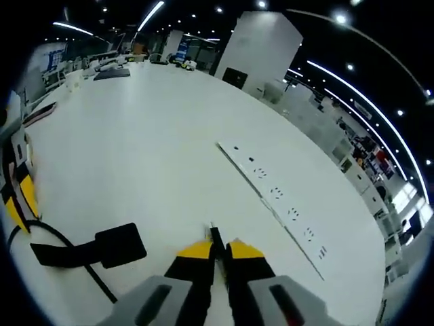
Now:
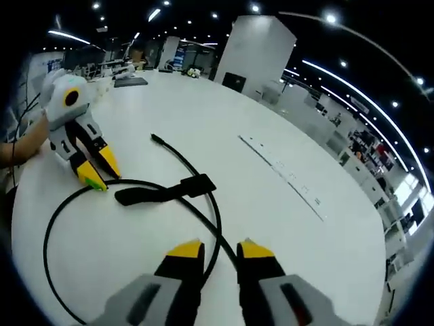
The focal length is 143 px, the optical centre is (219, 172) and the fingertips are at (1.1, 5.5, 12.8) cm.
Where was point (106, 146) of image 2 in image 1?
[27, 175]
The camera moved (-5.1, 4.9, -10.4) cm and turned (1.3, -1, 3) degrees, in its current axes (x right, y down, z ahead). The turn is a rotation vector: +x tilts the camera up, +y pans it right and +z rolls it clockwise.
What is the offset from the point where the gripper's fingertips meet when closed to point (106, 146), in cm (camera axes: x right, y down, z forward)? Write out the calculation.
Same point in image 1: (27, 175)
Lens distortion: too large to triangulate
Depth by eye ≈ 15.4 cm
Right of the camera ≈ -16.1 cm
Down from the camera ≈ -3.7 cm
From the fingertips = (right, down, depth) - fingertips = (-16.1, -3.7, 15.4) - (1.1, 5.5, 12.8) = (-17.2, -9.2, 2.6) cm
Between the fingers? no
